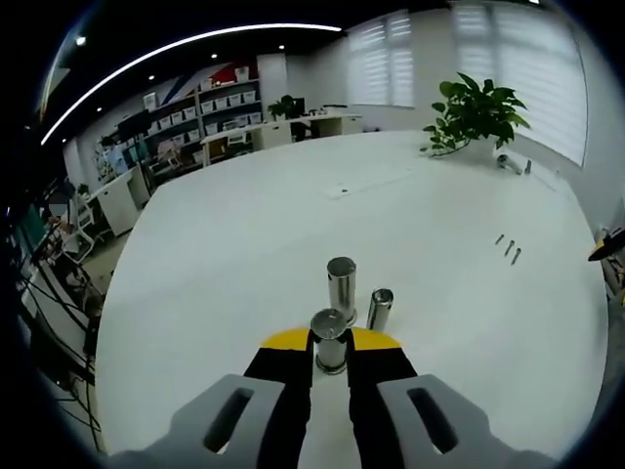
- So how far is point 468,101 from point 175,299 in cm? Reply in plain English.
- Roughly 96.5 cm in a straight line.
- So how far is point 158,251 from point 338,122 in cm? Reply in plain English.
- Roughly 313.2 cm in a straight line.
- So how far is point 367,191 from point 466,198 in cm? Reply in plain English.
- Roughly 21.2 cm in a straight line.
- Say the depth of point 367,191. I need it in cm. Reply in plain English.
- Somewhere near 38.3 cm.
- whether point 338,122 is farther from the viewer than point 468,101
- yes
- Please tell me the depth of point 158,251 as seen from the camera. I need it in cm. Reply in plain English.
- About 26.8 cm from the camera.
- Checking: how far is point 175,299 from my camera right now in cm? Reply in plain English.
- I'd say 19.2 cm.
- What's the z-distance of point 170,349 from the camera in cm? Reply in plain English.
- Around 14.0 cm.
